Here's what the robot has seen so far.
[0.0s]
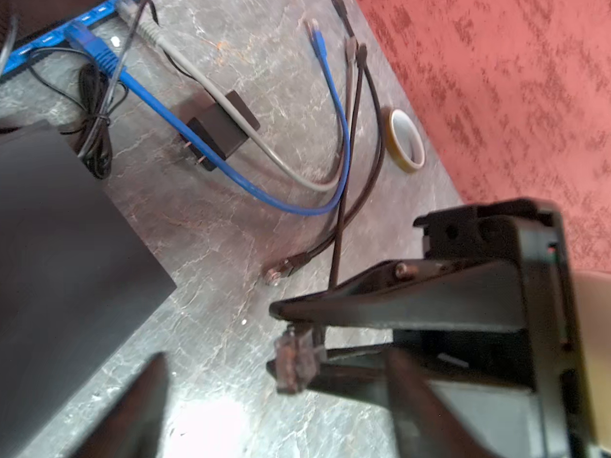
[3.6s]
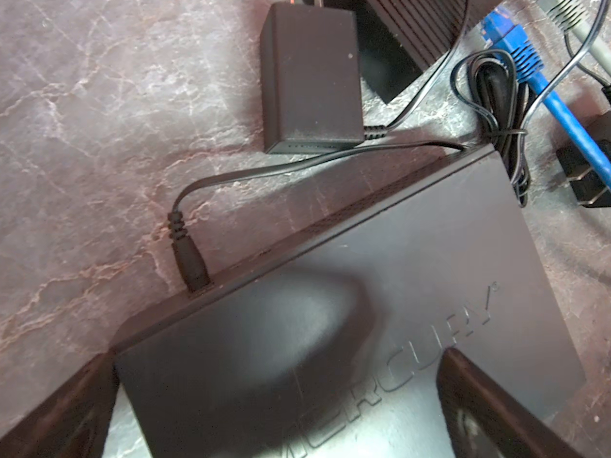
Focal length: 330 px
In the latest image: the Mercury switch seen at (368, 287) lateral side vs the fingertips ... Right.
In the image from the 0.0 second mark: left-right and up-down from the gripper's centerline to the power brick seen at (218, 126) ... Left 4 cm; up 2 cm.
